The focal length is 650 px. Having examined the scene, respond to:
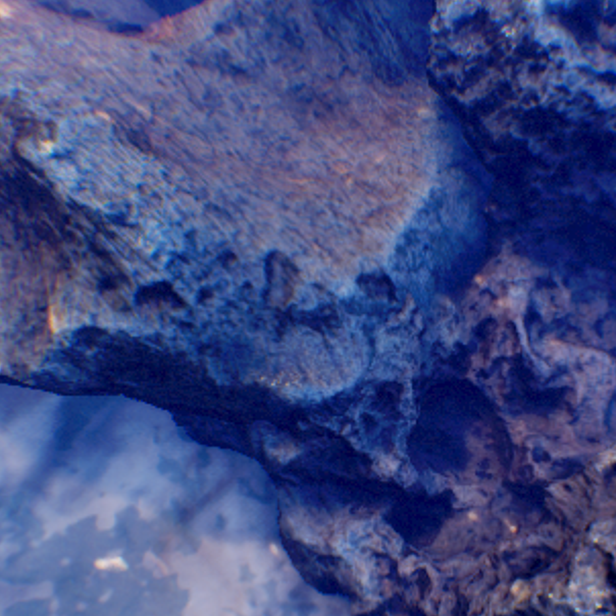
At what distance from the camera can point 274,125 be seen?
4.99 metres

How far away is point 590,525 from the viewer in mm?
3088

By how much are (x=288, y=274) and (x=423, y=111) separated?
1.63 metres

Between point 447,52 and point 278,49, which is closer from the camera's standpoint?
point 447,52

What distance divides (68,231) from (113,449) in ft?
5.98

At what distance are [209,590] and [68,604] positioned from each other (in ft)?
2.96

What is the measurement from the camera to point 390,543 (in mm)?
4243

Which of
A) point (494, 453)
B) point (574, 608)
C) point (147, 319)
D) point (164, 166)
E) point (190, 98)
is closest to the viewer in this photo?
point (574, 608)

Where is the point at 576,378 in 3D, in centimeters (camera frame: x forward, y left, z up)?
(432, -188, -49)

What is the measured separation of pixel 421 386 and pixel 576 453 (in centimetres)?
116

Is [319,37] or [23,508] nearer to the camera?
[23,508]

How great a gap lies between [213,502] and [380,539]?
1325 millimetres

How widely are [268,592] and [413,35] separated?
4.02m

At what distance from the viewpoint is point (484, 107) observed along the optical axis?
417 cm

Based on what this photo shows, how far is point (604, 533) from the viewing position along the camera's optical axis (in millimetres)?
2924

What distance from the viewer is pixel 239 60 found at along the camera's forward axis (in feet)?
16.6

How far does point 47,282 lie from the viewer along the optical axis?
4.13 meters

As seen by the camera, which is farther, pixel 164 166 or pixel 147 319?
pixel 164 166

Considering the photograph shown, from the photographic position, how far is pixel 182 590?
4482mm

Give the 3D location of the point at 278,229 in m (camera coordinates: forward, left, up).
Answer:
(4.21, 0.15, 0.45)

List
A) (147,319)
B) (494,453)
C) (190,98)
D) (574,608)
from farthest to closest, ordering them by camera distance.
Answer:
(190,98)
(494,453)
(147,319)
(574,608)

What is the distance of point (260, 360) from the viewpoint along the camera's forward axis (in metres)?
4.06

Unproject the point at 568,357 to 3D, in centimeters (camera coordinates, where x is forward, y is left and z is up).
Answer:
(435, -183, -35)
